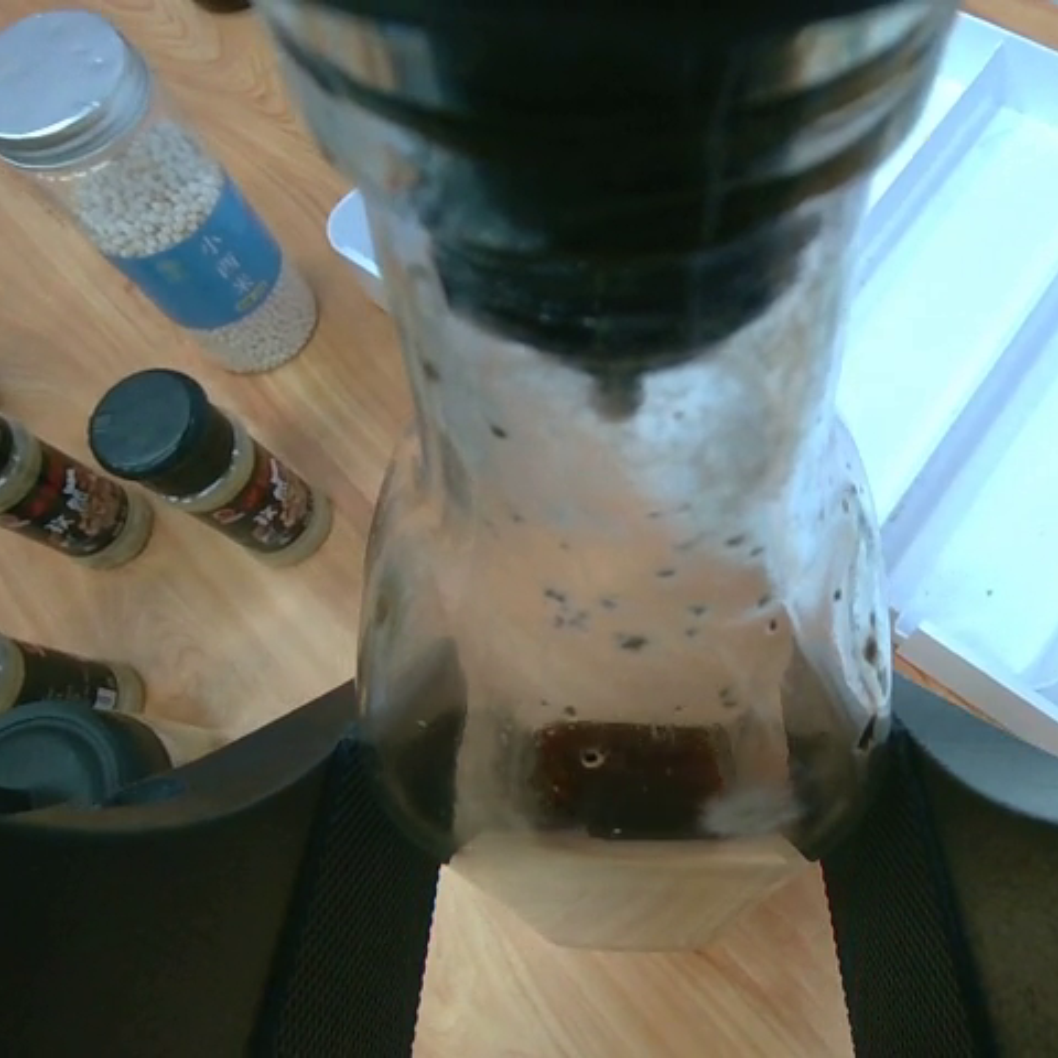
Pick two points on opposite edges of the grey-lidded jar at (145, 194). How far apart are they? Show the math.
Actual span ≈ 5.5 cm
Opposite edges: (95, 245), (199, 140)
Span in pixels = √((199 - 95)² + (245 - 140)²) = 148 px
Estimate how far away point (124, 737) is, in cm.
24.6
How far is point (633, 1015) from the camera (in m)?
0.301
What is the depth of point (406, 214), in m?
0.053
